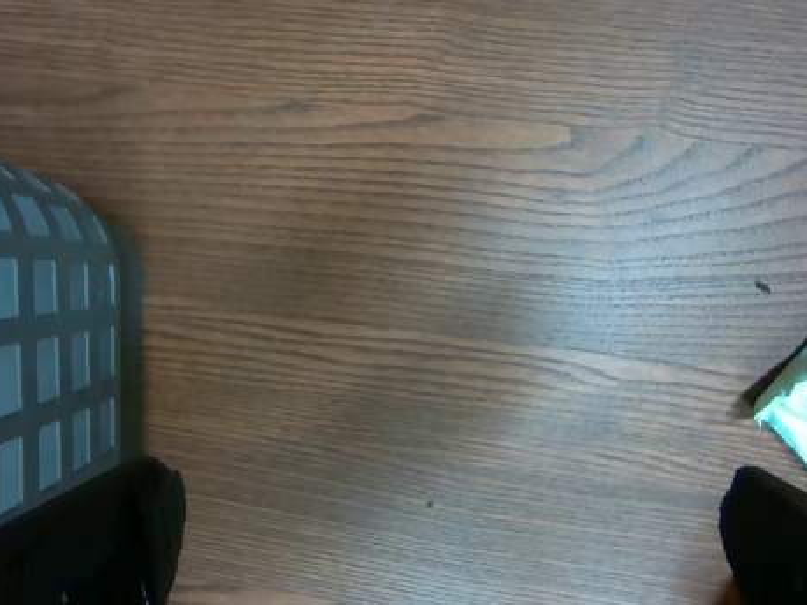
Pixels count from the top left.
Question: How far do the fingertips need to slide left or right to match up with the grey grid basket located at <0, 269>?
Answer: Best guess: 16.6 centimeters to the left.

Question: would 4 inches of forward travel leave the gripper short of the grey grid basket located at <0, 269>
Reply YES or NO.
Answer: YES

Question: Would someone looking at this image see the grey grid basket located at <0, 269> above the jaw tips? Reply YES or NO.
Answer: YES.

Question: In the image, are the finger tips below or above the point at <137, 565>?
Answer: The finger tips appear above the point at <137, 565> in the image.

